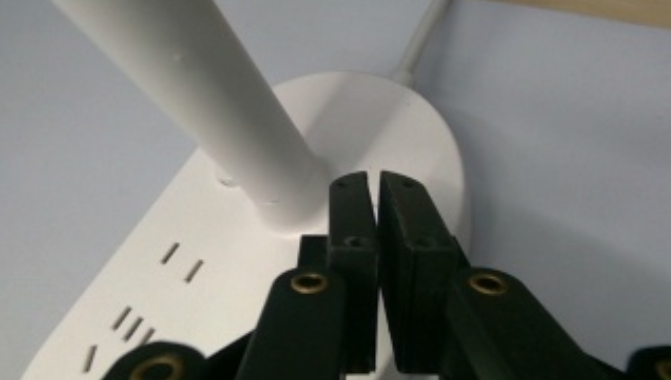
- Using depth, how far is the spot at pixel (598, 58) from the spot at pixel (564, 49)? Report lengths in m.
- 0.012 m
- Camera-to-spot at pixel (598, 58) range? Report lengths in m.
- 0.166 m.
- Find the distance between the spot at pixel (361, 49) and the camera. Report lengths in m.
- 0.206 m from the camera.
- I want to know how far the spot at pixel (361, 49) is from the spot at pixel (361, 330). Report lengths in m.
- Just about 0.159 m.
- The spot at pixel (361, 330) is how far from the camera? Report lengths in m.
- The camera is 0.073 m from the spot at pixel (361, 330).
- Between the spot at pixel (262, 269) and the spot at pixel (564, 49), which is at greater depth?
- The spot at pixel (564, 49) sits farther back.
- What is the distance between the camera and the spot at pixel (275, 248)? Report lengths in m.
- Depth: 0.137 m.
